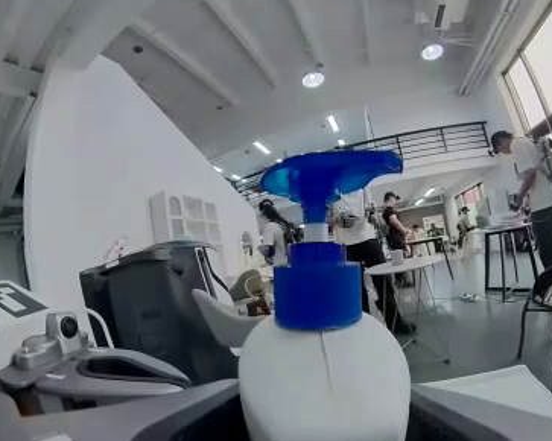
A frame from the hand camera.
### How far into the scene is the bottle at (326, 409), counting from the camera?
around 0.049 meters

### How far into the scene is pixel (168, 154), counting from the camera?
around 3.217 meters

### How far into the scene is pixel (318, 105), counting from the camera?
around 6.268 meters

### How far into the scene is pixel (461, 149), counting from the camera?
around 4.728 meters

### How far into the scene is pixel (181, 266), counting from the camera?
around 1.250 meters

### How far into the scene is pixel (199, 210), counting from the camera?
around 3.270 meters

